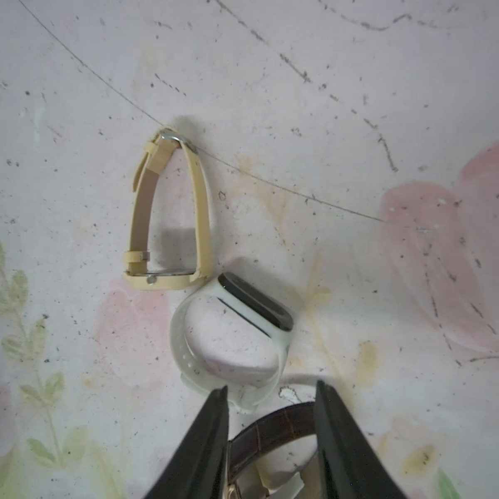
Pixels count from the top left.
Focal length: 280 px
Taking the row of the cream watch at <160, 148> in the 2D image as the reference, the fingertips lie below it.
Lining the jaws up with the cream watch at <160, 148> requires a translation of 57mm left and 64mm up.
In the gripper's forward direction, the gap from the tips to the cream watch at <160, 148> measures 88mm.
